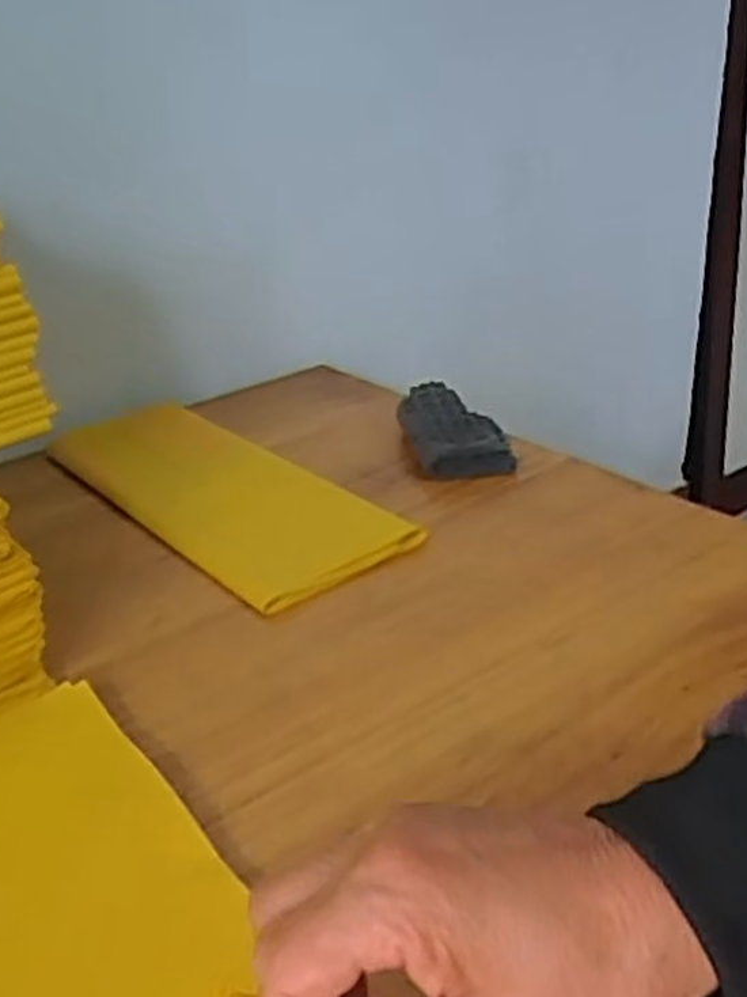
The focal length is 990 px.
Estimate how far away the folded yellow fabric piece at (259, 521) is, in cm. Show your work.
Opposite edges: (48, 450), (424, 537)
Actual span ≈ 27.0 cm
Span in the image = sqrt((424 - 48)^2 + (537 - 450)^2) = 386 px
Distance from the camera = focal length * actual span / span in the image = 990 * 27.0 / 386 = 69.2 cm
